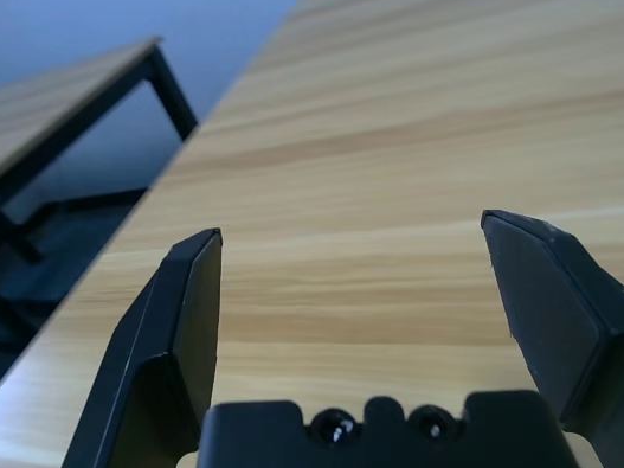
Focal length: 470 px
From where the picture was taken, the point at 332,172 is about 0.316m away.
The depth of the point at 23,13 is 1.322m.
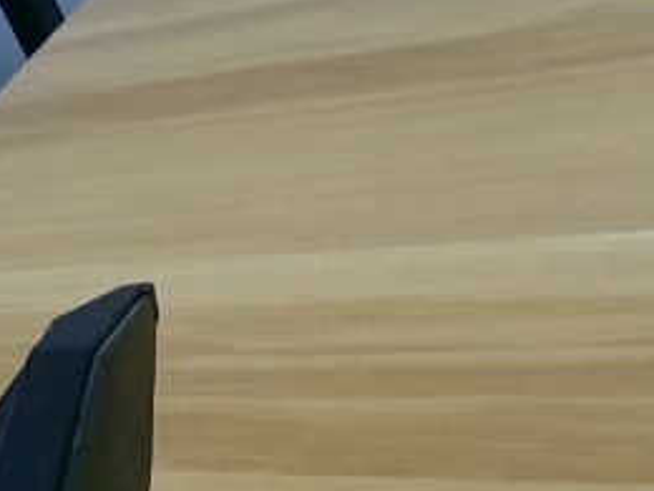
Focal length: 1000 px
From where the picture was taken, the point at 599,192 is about 0.246m away.
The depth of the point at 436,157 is 0.282m.
